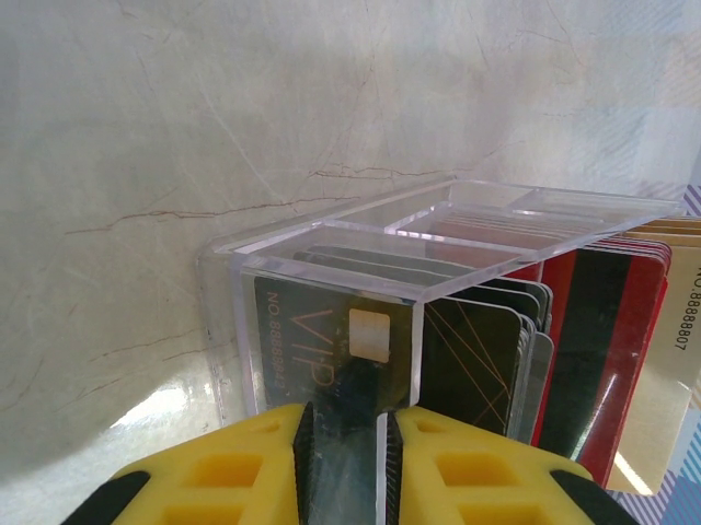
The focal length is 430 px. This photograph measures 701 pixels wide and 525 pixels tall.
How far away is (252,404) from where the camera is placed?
0.352ft

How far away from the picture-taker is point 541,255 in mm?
90

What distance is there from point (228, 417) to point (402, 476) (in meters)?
0.059

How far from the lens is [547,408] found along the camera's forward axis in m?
0.113

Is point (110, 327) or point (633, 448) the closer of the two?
point (110, 327)

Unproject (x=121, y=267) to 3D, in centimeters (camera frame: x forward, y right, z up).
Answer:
(8.2, -4.3, -0.1)

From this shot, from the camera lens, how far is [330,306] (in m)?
0.083

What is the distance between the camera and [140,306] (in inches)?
3.41

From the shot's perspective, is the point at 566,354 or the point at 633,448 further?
the point at 633,448

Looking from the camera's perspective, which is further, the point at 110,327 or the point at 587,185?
the point at 587,185

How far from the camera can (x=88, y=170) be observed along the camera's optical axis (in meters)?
0.074

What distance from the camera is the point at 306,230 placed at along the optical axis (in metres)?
0.109

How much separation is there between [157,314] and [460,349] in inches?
2.47

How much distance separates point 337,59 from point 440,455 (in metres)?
0.089

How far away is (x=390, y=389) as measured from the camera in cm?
8.2

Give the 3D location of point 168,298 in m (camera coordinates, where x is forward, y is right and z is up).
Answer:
(0.090, -0.037, -0.007)

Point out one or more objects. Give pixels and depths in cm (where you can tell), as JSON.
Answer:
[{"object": "desk", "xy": [164, 131], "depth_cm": 8.1}, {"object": "clear rack", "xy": [329, 246]}]

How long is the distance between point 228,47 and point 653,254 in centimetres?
9.9
